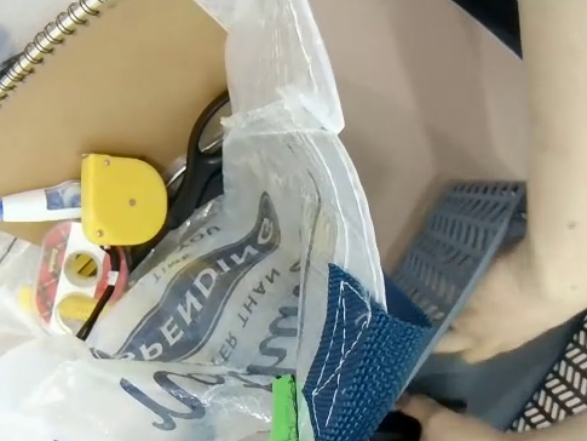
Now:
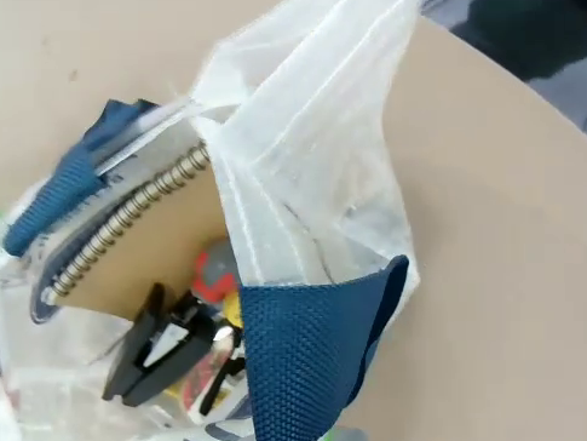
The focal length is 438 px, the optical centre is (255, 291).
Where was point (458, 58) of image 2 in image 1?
out of view
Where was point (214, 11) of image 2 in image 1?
out of view
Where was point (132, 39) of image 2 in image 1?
out of view
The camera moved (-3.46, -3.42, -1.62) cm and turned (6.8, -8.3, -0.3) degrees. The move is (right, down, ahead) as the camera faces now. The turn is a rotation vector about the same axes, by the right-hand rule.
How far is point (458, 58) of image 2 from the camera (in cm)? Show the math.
Match in image 1: out of view, so can't triangulate
Depth by eye ≈ 29.9 cm
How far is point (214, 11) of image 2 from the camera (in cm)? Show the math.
Match in image 1: out of view, so can't triangulate
Depth by eye ≈ 32.0 cm
